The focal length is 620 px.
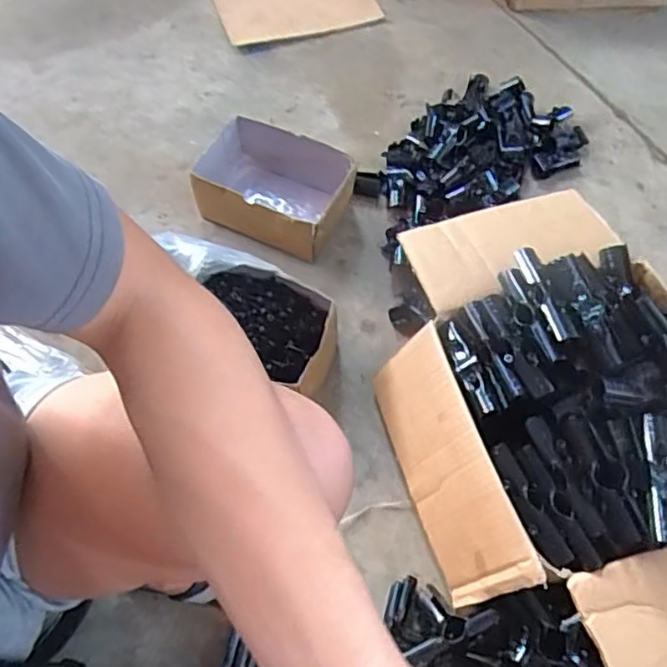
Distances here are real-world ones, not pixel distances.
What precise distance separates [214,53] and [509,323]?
823mm

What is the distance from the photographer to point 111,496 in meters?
0.372

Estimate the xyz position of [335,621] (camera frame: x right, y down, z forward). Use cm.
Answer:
(0.1, 11.1, 23.9)

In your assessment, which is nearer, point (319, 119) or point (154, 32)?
point (319, 119)

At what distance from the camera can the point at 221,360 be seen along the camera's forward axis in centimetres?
30.6

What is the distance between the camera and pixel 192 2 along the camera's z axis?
4.105ft

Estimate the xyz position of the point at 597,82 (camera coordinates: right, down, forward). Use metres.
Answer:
(0.488, -0.465, 1.150)

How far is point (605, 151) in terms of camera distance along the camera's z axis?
105.2 centimetres

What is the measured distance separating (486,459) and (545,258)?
9.63 inches

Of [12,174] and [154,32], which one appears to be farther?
[154,32]

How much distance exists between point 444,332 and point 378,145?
43.9 centimetres

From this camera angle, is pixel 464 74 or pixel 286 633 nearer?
pixel 286 633

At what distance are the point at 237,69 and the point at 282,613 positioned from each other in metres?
1.102

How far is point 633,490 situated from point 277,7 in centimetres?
109.0

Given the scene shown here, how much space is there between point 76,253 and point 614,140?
102.8 centimetres

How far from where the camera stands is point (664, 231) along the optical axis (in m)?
0.971

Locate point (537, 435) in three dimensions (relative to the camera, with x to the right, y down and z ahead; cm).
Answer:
(21.4, 10.8, 65.3)

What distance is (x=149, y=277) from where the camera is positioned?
0.328 meters

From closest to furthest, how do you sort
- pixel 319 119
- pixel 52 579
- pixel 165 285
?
pixel 165 285 < pixel 52 579 < pixel 319 119

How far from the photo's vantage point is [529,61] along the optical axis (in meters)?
1.135

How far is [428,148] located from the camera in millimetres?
1015

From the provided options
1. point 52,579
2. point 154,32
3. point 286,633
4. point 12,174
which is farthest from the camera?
point 154,32

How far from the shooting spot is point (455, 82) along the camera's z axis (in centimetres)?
112.5
